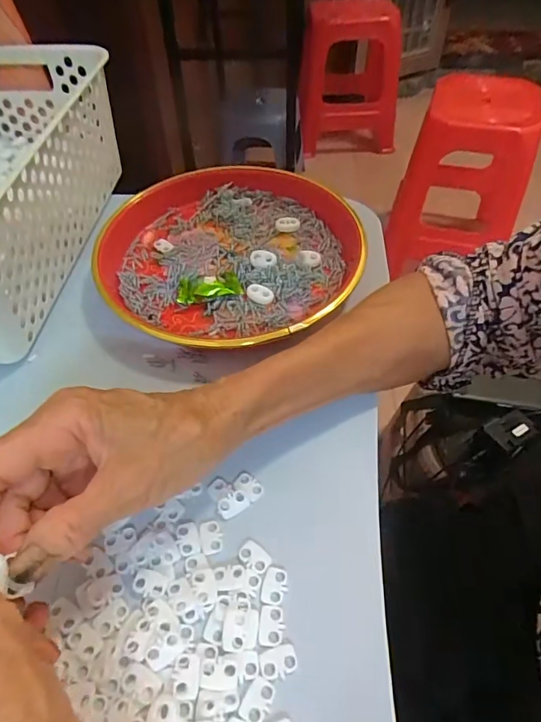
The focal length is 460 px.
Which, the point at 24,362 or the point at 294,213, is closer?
the point at 24,362

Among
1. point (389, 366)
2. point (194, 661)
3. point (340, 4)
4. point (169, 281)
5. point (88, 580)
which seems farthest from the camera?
point (340, 4)

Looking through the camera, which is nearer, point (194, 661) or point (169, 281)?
point (194, 661)

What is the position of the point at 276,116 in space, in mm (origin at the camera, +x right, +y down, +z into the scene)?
(23, -950, 1784)

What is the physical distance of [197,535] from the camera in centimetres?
26.1

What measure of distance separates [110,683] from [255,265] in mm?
294

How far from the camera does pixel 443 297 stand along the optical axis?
0.303 metres

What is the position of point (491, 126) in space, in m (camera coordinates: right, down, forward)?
(0.581, -0.616, 1.216)

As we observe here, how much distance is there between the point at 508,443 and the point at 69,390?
647mm

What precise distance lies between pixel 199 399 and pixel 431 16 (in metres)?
2.732

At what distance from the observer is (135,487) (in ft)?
0.654

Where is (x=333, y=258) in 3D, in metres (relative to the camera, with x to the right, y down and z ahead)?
(0.054, -0.088, 0.397)

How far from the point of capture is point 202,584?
0.241m

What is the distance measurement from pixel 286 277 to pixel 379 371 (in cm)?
12.5

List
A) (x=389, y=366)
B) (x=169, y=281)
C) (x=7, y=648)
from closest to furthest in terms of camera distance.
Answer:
(x=7, y=648)
(x=389, y=366)
(x=169, y=281)

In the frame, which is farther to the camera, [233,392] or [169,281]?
[169,281]

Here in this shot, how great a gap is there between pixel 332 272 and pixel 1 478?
28.5 cm

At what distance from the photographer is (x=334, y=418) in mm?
310

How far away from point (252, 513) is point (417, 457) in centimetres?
56.1

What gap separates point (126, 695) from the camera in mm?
212

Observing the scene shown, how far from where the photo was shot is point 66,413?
20.6 centimetres

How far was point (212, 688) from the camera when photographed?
212mm

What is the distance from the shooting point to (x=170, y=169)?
2.459 metres
